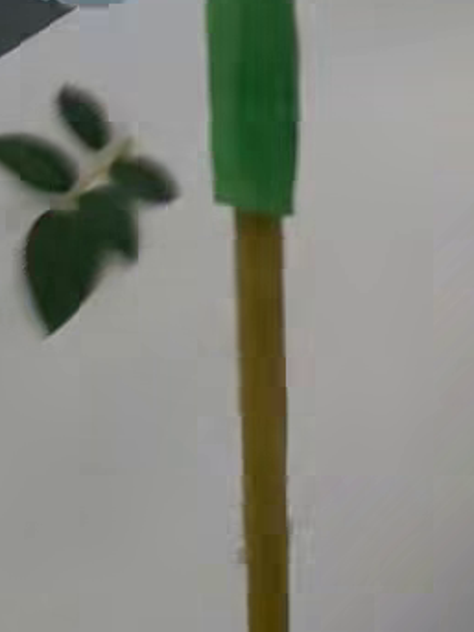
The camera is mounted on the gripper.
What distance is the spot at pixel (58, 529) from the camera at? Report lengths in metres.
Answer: about 0.359m
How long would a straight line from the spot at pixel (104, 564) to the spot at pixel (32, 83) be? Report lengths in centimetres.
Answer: about 32.7cm
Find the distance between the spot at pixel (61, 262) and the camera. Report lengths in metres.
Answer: about 0.426m
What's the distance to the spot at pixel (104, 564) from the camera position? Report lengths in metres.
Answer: about 0.350m
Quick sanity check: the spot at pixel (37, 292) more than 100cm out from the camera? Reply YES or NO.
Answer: NO
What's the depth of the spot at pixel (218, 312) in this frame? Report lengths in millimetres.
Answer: about 417mm
